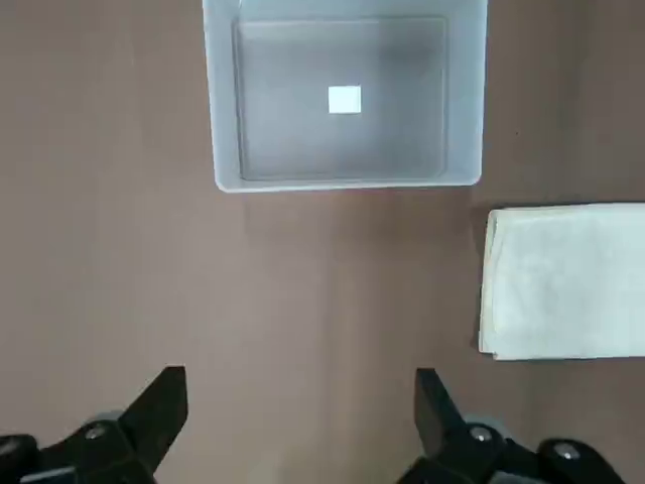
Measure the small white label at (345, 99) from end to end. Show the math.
Physical size: about 4.5 cm
Edge pixels: (329, 99), (360, 99)
Size in the image = 360 - 329 = 31 px
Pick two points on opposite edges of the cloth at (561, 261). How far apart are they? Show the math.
Physical size: about 23.6 cm
Edge pixels: (561, 207), (561, 357)
Size in the image = 357 - 207 = 150 px
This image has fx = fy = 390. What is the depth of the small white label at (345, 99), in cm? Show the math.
Depth = focal length * physical size / size in the image = 390 * 4.5 / 31 = 56.6 cm
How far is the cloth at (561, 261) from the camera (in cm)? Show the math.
Depth = focal length * physical size / size in the image = 390 * 23.6 / 150 = 61.4 cm
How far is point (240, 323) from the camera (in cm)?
60.8
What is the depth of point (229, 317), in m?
0.606
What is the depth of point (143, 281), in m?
0.594
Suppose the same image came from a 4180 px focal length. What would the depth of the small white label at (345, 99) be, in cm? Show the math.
Depth = focal length * physical size / size in the image = 4180 * 4.5 / 31 = 606.8 cm
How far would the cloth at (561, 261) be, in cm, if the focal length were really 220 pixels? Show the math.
Depth = focal length * physical size / size in the image = 220 * 23.6 / 150 = 34.6 cm
